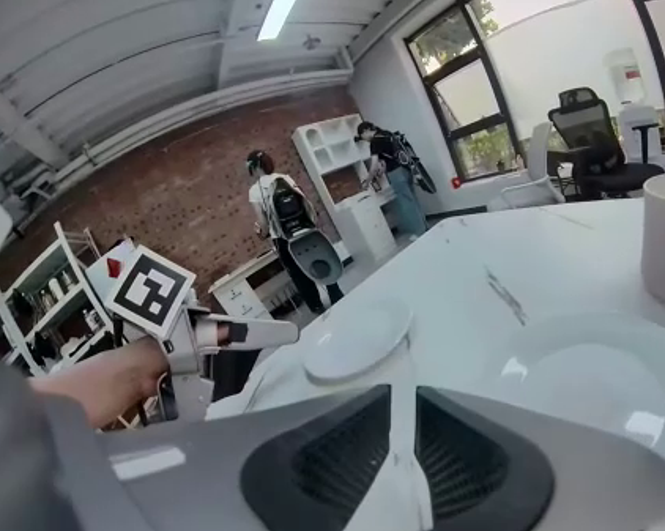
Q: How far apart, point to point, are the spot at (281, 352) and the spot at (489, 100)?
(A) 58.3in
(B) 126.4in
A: (B) 126.4in
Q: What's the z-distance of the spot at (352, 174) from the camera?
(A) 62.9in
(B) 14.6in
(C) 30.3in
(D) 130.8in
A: (D) 130.8in
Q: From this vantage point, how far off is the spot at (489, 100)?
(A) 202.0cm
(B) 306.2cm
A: (A) 202.0cm
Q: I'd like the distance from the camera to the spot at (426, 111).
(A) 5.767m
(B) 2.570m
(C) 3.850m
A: (B) 2.570m
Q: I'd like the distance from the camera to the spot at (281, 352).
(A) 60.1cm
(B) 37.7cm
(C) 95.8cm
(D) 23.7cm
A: (B) 37.7cm
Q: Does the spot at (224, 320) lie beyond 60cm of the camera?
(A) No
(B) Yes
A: (A) No
